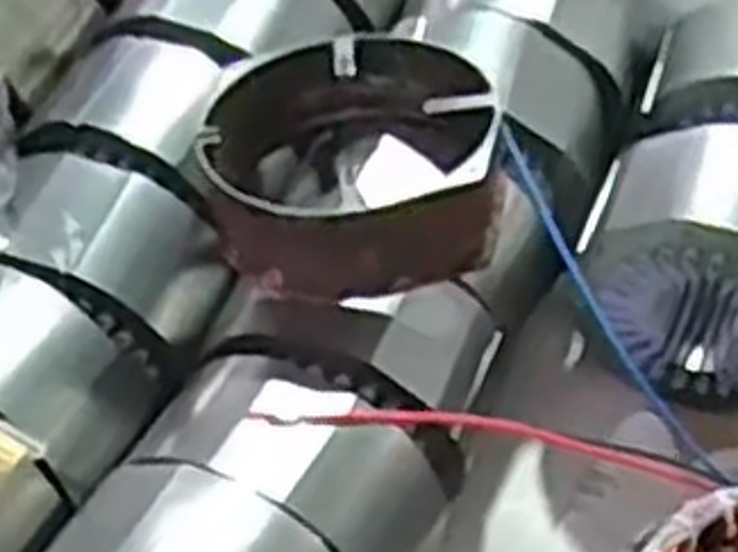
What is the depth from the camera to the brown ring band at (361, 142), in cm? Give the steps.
Edges: (195, 166), (499, 166)
Actual size parallel to the image plane: about 15.5 cm
Apparent size = 499 - 195 = 304 px
Focal length: about 1440 px
Depth = focal length * actual size / apparent size = 1440 * 15.5 / 304 = 73.4 cm
